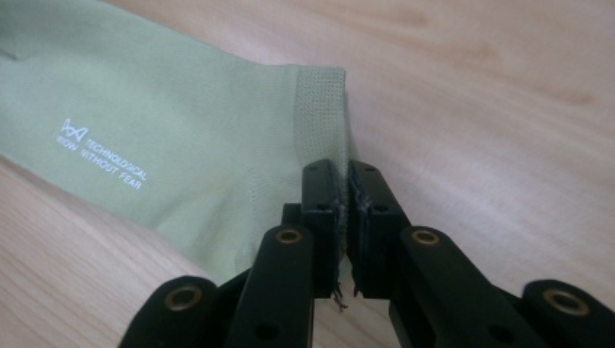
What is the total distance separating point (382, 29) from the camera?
160 mm

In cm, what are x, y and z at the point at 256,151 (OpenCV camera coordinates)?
(-1.8, -0.8, 11.5)

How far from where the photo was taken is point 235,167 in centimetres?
11.5

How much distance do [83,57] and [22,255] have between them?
0.091m

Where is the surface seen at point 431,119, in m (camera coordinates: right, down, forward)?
(0.059, -0.025, 0.148)

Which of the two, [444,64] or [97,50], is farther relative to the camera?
[444,64]

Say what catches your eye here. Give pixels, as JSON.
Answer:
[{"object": "ribbed cuff", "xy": [324, 109]}]

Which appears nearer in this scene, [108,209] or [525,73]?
[108,209]

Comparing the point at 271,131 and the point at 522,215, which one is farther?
the point at 522,215

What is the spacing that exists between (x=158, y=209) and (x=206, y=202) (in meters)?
0.019

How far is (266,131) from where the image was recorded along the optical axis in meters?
0.115

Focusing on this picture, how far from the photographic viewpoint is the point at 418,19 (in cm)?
16.1

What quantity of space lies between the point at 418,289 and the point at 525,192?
0.109 m

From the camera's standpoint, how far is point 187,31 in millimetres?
163

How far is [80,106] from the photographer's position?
129 millimetres

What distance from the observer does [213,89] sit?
0.118 meters

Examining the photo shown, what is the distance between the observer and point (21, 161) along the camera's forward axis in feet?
0.431

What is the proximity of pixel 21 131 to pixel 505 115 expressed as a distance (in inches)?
8.38
